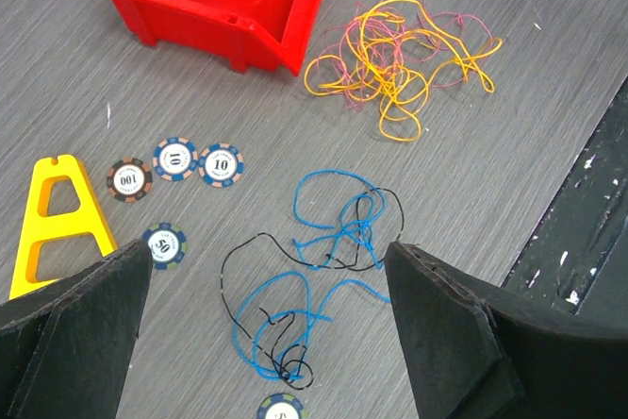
### Side offset from my fingertips to the red plastic bin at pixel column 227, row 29?
Left by 3.8 centimetres

### What is the remaining forward travel for the fingers to reach the red plastic bin?
22.4 centimetres

